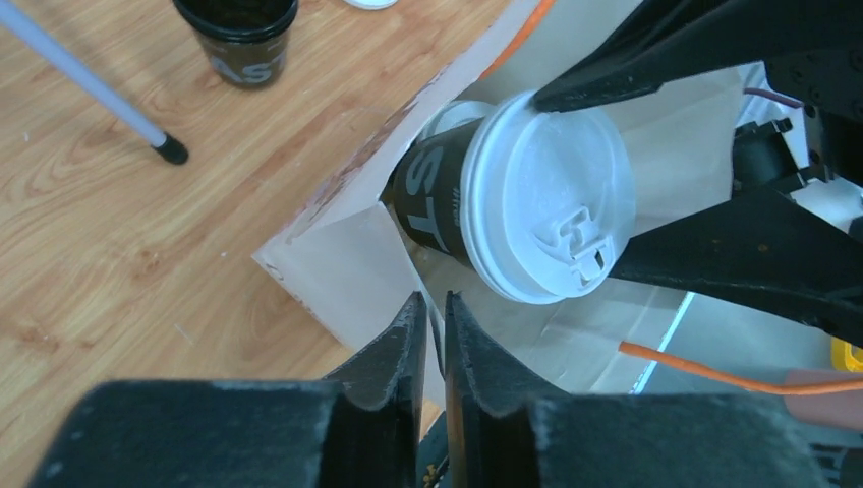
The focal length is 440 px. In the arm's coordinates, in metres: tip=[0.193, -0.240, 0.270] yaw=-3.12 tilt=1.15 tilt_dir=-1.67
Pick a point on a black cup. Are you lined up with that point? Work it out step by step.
Black cup: at (252, 60)
Where the gripper would land if lowered vertically: (357, 335)
Error right in the picture ~ -0.102 m
Error up in the picture ~ 0.207 m
Picture right, in the arm's axes = (cos(yaw), sin(yaw)) = (cos(-3.12), sin(-3.12)) = (-1.000, -0.022)
Picture up, in the arm's axes = (-sin(yaw), cos(yaw)) = (0.022, -1.000)
Move = error right * picture right + error up * picture up = -0.102 * (-1.000, -0.022) + 0.207 * (0.022, -1.000) = (0.107, -0.205) m
New position = tip + move = (0.193, -0.240) + (0.107, -0.205) = (0.300, -0.445) m
Distance to move = sqrt(0.107**2 + (-0.205)**2) = 0.231 m
Lined up (within 0.02 m)? 0.231 >= 0.02, so no
